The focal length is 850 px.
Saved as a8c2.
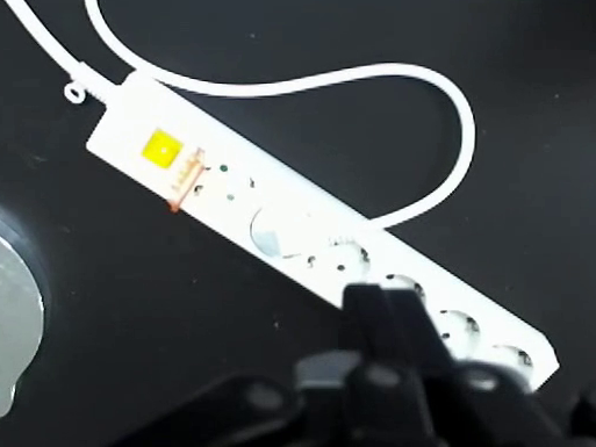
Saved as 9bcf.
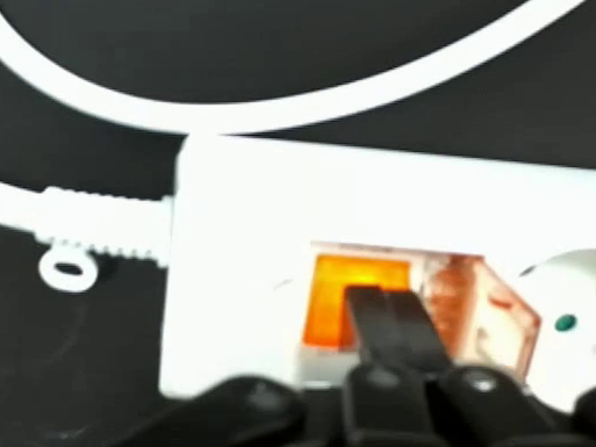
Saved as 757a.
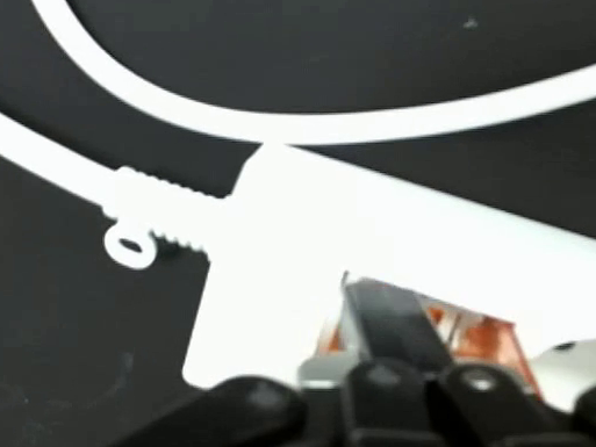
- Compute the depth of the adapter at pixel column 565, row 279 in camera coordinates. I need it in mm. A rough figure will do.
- It's 192 mm away.
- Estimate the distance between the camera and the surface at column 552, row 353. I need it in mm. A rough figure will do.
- I'd estimate 194 mm.
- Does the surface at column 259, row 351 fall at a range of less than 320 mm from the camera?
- yep
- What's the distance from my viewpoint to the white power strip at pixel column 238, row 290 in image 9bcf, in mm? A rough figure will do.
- It's about 179 mm away.
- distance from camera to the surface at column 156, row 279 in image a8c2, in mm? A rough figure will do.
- 571 mm, roughly.
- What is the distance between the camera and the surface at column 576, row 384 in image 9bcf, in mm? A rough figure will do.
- Its depth is about 193 mm.
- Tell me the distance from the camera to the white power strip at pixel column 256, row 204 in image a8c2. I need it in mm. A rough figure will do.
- Around 512 mm.
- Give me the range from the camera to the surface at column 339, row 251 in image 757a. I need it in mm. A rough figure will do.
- Close to 195 mm.
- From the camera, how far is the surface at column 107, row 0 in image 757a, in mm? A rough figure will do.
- Maybe 198 mm.
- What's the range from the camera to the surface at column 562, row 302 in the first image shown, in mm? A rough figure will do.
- 570 mm or so.
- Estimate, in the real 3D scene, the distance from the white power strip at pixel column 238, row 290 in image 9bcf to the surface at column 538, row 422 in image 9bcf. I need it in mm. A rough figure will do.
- The distance is about 76 mm.
